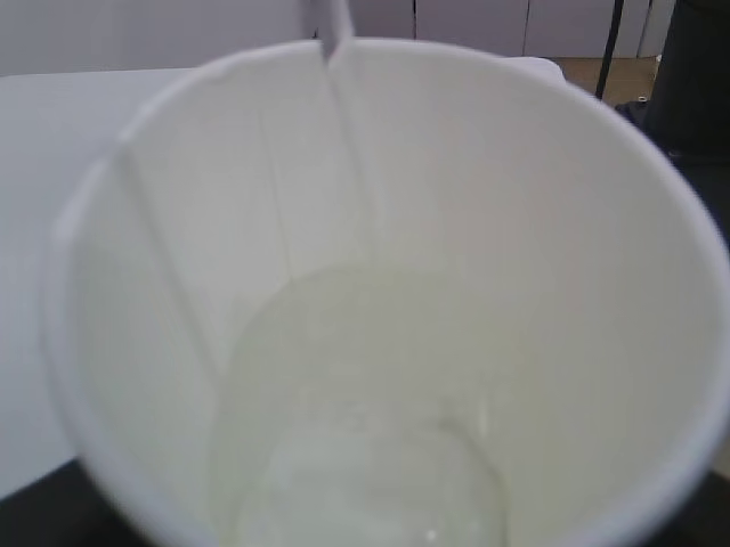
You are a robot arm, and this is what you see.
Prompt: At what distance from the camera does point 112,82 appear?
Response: Around 21.6 in.

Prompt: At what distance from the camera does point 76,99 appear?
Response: Around 20.8 in.

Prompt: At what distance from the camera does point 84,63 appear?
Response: Around 28.8 in.

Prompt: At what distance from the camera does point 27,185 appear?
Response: Around 16.9 in.

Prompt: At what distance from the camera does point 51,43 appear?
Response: Around 27.4 in.

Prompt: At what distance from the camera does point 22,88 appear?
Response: Around 22.0 in.

